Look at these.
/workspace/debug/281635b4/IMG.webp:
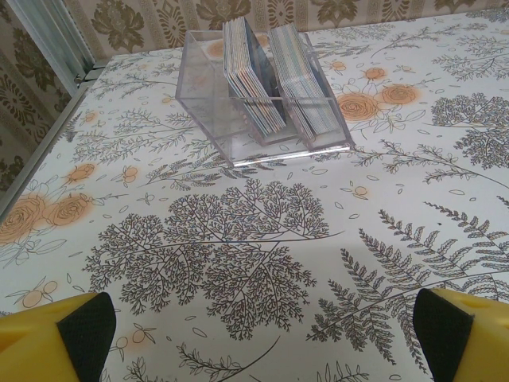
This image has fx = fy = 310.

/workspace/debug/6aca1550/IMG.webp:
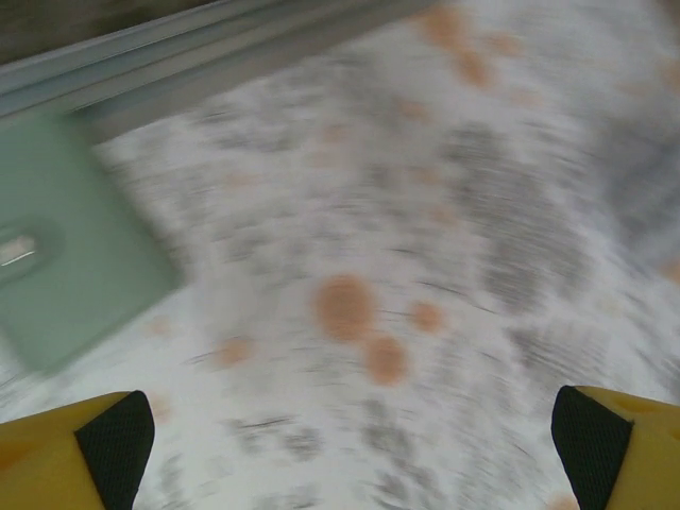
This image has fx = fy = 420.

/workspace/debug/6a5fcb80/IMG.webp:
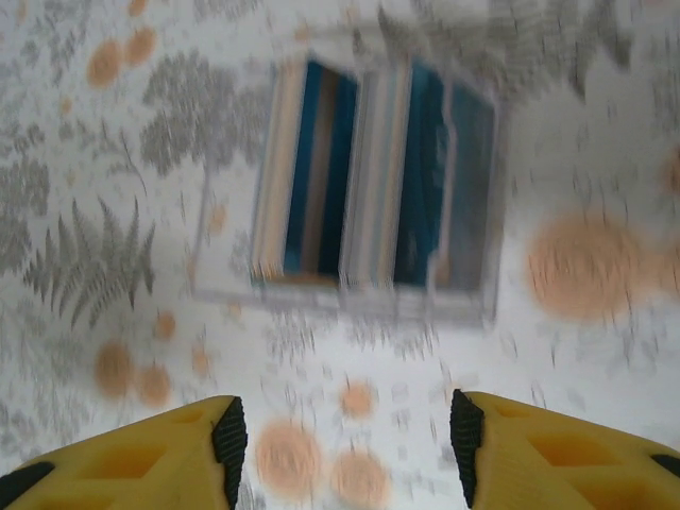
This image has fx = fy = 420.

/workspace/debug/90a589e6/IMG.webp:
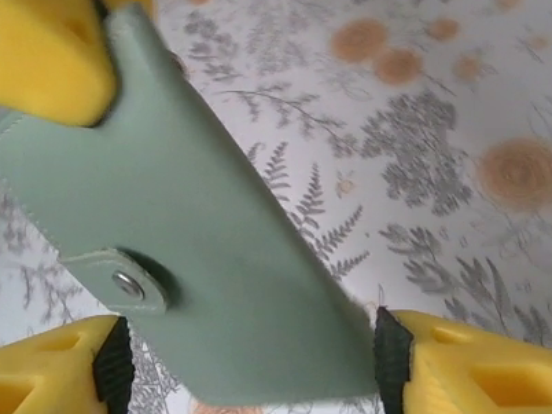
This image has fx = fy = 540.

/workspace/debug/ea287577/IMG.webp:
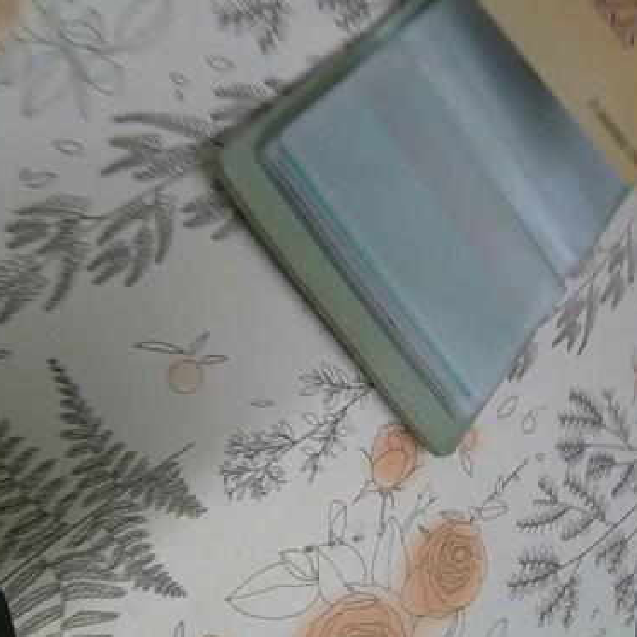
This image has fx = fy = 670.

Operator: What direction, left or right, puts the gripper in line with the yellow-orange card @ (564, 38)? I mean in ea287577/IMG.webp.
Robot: right
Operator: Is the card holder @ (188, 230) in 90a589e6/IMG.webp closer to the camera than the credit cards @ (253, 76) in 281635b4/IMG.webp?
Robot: yep
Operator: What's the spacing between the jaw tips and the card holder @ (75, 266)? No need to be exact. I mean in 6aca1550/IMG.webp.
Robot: 0.16 m
